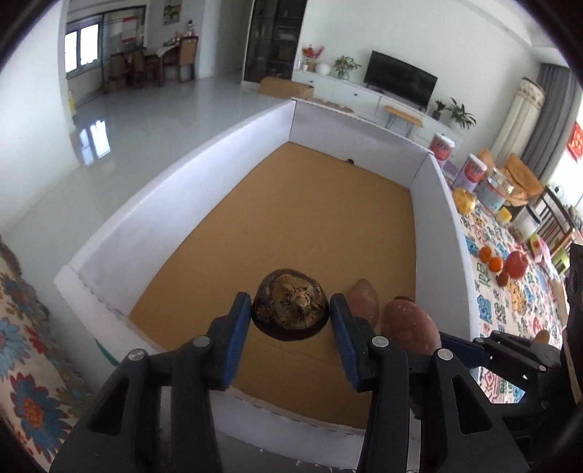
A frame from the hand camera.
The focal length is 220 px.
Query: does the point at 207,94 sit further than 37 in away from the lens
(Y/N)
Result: Y
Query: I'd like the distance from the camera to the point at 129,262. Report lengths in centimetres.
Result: approximately 16.0 cm
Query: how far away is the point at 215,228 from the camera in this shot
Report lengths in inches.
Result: approximately 10.5 in
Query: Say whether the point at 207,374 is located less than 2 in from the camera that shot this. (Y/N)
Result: N
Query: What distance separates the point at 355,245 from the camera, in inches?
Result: approximately 11.3 in
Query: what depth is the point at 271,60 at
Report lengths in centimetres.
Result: approximately 231.7 cm
